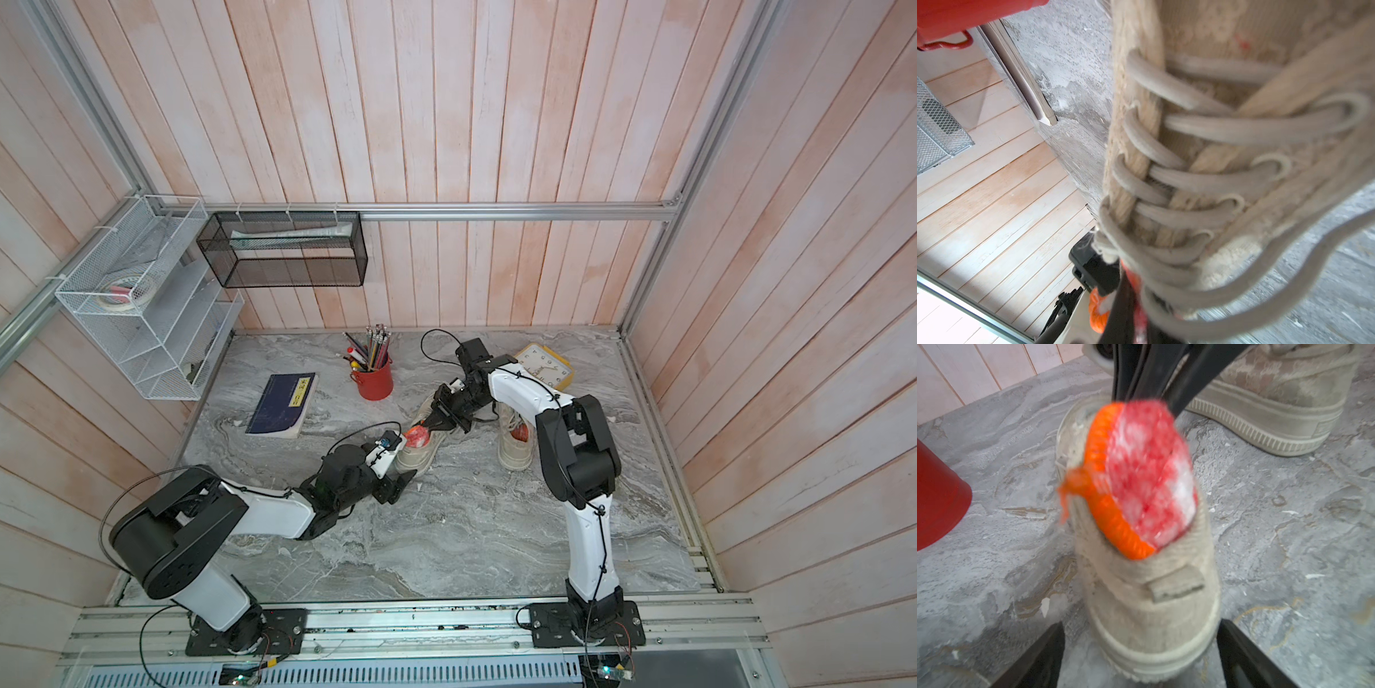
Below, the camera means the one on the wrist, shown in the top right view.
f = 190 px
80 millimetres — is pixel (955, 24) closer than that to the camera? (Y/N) N
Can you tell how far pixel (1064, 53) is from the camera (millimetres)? About 194 millimetres.
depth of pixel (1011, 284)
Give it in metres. 0.667 metres.
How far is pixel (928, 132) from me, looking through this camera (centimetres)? Approximately 37.5 centimetres.
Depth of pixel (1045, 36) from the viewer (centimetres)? That's 19.9 centimetres.
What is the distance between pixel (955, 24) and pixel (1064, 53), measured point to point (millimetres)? They're about 85 millimetres apart.
